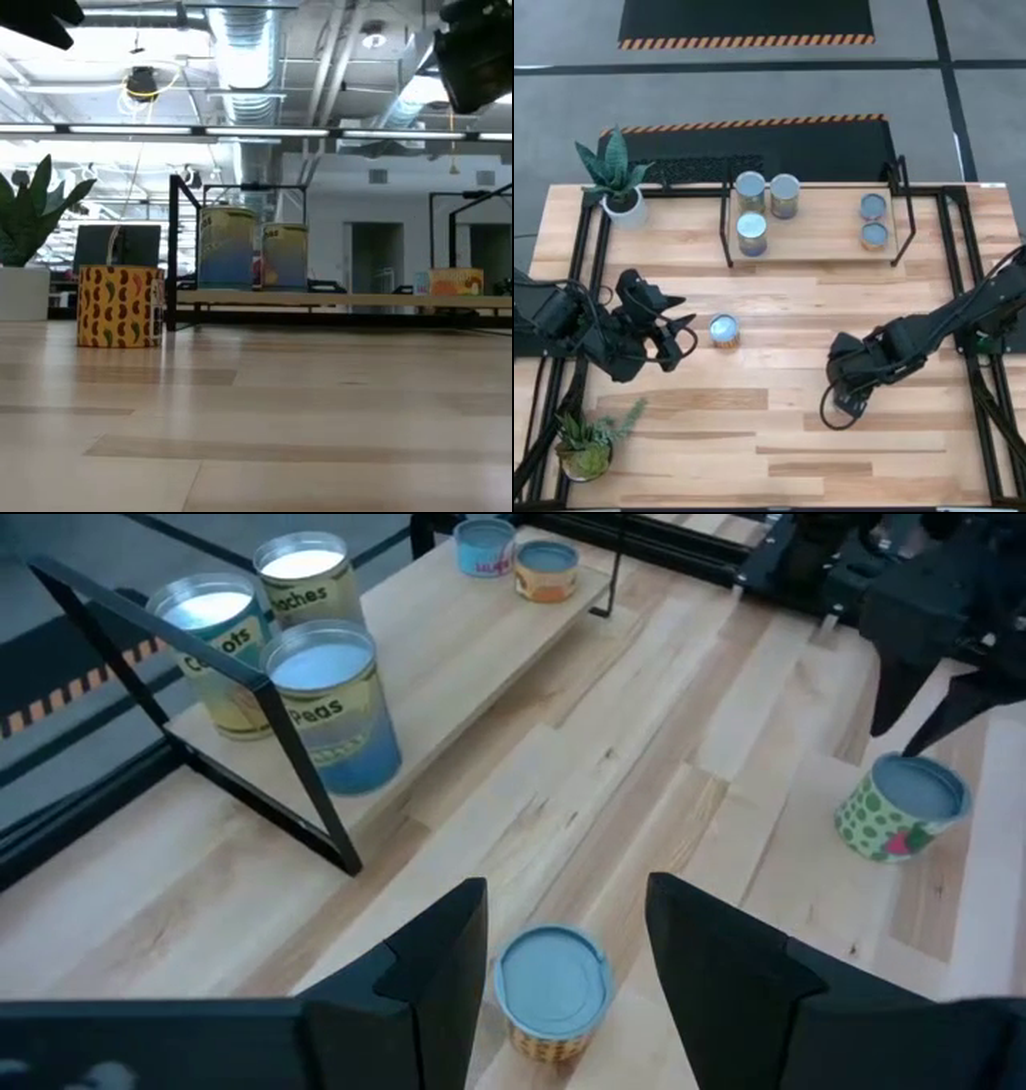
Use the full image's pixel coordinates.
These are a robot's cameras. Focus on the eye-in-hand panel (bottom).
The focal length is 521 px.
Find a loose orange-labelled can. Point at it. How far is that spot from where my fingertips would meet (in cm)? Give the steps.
Where the fingertips would meet: pixel (566, 898), depth ≈ 11.0 cm
Loose orange-labelled can: pixel (551, 991), depth ≈ 28.4 cm
Forward = object depth - fingertip depth = 28.4 - 11.0 = 17.4 cm
Right of the fingertips ≈ 0.8 cm
Down from the fingertips ≈ 8.2 cm
Distance = √(forward² + right² + down²) = √(17.4² + 0.8² + 8.2²) = 19.3 cm
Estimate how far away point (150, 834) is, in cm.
40.6
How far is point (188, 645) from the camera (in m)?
0.258
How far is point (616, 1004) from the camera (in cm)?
33.1
